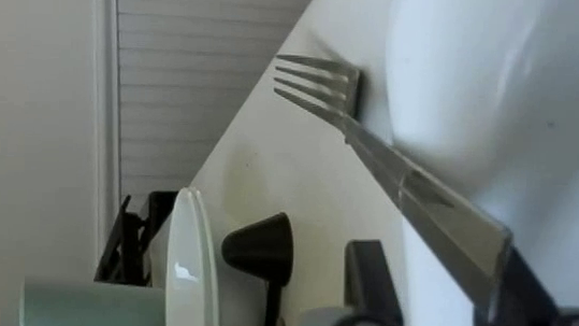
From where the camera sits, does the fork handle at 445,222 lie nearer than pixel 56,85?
Yes.
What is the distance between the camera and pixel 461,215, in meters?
About 0.191 meters.
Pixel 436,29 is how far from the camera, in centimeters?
About 20.3 centimeters.
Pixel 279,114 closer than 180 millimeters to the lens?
No.
